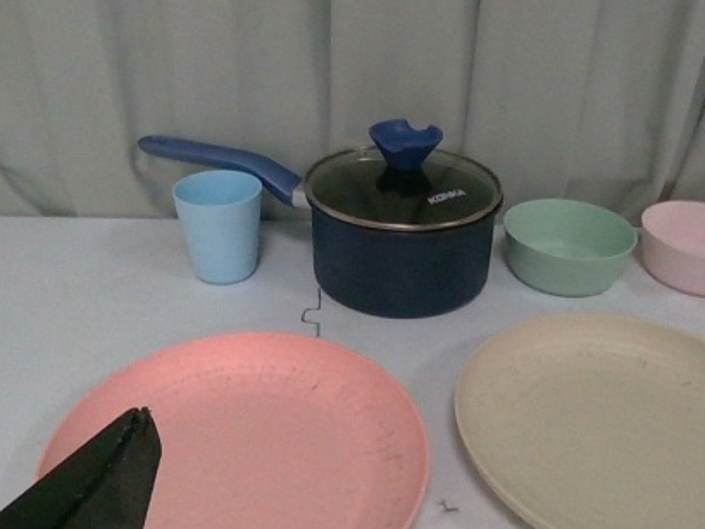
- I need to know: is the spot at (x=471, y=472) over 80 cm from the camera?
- No.
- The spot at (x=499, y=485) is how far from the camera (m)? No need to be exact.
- About 0.39 m.
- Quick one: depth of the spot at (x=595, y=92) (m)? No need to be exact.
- About 0.63 m.
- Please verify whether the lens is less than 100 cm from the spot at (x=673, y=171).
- Yes.
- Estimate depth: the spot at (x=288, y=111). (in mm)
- About 633 mm.
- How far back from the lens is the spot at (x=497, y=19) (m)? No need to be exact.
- About 0.58 m.
